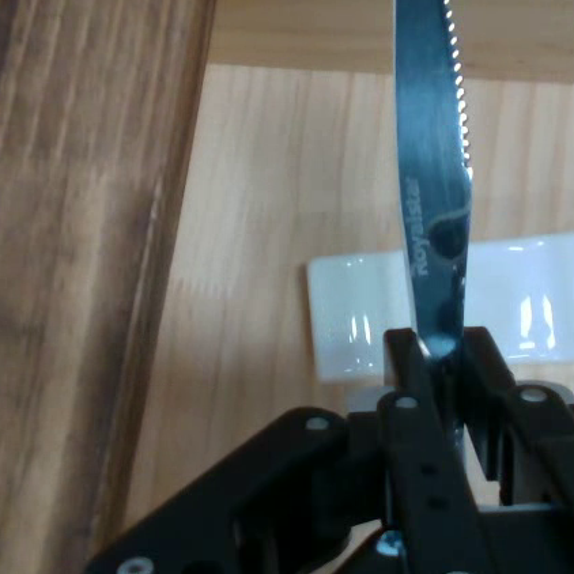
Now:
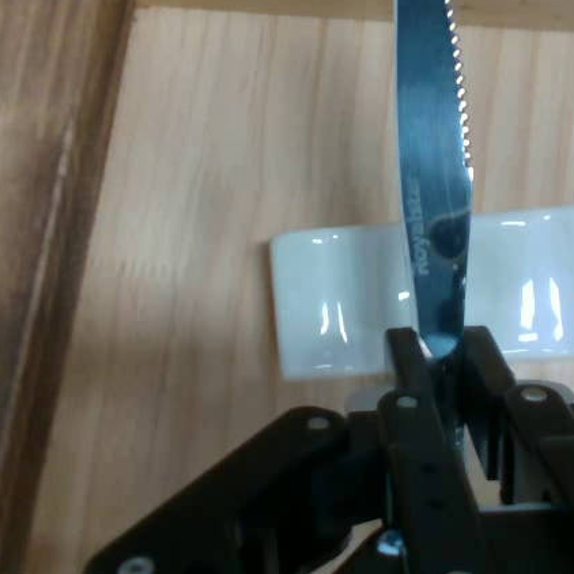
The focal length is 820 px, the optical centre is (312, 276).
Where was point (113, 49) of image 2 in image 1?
[189, 118]
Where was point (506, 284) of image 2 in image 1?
[507, 300]
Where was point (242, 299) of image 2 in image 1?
[282, 314]
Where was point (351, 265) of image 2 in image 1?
[376, 285]
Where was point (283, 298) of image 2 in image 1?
[318, 313]
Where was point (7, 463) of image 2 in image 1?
[115, 440]
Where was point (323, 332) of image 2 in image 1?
[351, 341]
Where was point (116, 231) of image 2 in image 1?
[174, 256]
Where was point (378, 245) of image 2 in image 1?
[399, 267]
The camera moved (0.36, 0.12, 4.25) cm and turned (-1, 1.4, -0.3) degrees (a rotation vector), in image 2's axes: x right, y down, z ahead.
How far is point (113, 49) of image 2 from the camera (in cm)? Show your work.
Match in image 1: (189, 118)
Lens distortion: small
With the camera's turn undone = (189, 118) rotated by (1, -1.4, 0.3) degrees = (169, 102)
Parallax in x = 169 - 113 = 56 px
Pixels from centre = 169 - 312 = -143 px
Depth = (focal length * move right - pixels from centre * move ahead) / parallax = (820 * 0.36 - (-143) * 4.25) / 56 = (295.2 - (-607.75)) / 56 = 902.95 / 56 = 16.1 cm
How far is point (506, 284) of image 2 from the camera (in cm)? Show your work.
Match in image 1: (507, 300)
Lens distortion: small
With the camera's turn undone = (507, 300) rotated by (1, -1.4, 0.3) degrees = (486, 287)
Parallax in x = 486 - 506 = -20 px
Pixels from centre = 486 - 312 = 174 px
Depth = (focal length * move right - pixels from centre * move ahead) / parallax = (820 * 0.36 - 174 * 4.25) / (-20) = (295.2 - 739.5) / (-20) = -444.3 / (-20) = 22.2 cm
